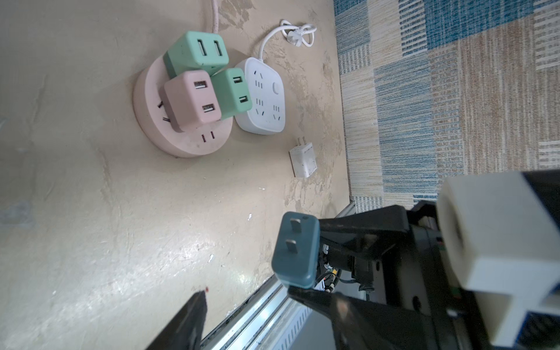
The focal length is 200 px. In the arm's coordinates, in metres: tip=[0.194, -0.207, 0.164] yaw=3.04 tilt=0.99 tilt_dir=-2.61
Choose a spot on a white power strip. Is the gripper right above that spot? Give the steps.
White power strip: pixel (263, 120)
Spot straight below the gripper: (143, 231)
Gap right in the image ≈ 0.148 m
Gap up in the image ≈ 0.130 m
Image right, in the arm's axes = (cos(yaw), sin(yaw)) = (cos(3.04), sin(3.04)) = (-0.995, 0.101)
Image up, in the arm's axes = (-sin(yaw), cos(yaw)) = (-0.101, -0.995)
Move = gap right * image right + gap up * image up = 0.148 * (-0.995, 0.101) + 0.130 * (-0.101, -0.995) = (-0.160, -0.114) m
Target = tip + move = (0.194, -0.207) + (-0.160, -0.114) = (0.034, -0.321) m
Distance to move = sqrt((-0.160)^2 + (-0.114)^2) = 0.196 m
Lined up (within 0.02 m)? 0.196 >= 0.02, so no
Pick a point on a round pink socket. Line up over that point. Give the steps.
Round pink socket: pixel (203, 140)
Spot straight below the gripper: (143, 231)
Gap right in the image ≈ 0.046 m
Gap up in the image ≈ 0.087 m
Image right, in the arm's axes = (cos(yaw), sin(yaw)) = (cos(3.04), sin(3.04)) = (-0.995, 0.101)
Image up, in the arm's axes = (-sin(yaw), cos(yaw)) = (-0.101, -0.995)
Move = gap right * image right + gap up * image up = 0.046 * (-0.995, 0.101) + 0.087 * (-0.101, -0.995) = (-0.055, -0.082) m
Target = tip + move = (0.194, -0.207) + (-0.055, -0.082) = (0.139, -0.289) m
Distance to move = sqrt((-0.055)^2 + (-0.082)^2) = 0.099 m
Lined up before moving (within 0.02 m)? 0.099 >= 0.02, so no
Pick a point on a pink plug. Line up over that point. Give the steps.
Pink plug: pixel (189, 100)
Spot straight below the gripper: (143, 231)
Gap right in the image ≈ 0.006 m
Gap up in the image ≈ 0.106 m
Image right, in the arm's axes = (cos(yaw), sin(yaw)) = (cos(3.04), sin(3.04)) = (-0.995, 0.101)
Image up, in the arm's axes = (-sin(yaw), cos(yaw)) = (-0.101, -0.995)
Move = gap right * image right + gap up * image up = 0.006 * (-0.995, 0.101) + 0.106 * (-0.101, -0.995) = (-0.017, -0.105) m
Target = tip + move = (0.194, -0.207) + (-0.017, -0.105) = (0.177, -0.312) m
Distance to move = sqrt((-0.017)^2 + (-0.105)^2) = 0.106 m
Lined up before moving (within 0.02 m)? 0.106 >= 0.02, so no
